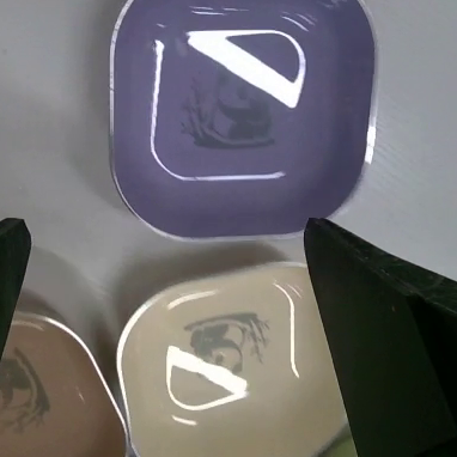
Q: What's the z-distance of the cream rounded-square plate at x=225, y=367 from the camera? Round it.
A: 12 in
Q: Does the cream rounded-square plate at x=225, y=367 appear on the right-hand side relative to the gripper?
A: yes
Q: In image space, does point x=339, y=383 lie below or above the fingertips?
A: below
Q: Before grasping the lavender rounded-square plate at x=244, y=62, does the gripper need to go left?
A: no
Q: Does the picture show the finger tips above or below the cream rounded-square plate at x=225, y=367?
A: above
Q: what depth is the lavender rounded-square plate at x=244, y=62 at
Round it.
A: 10 in
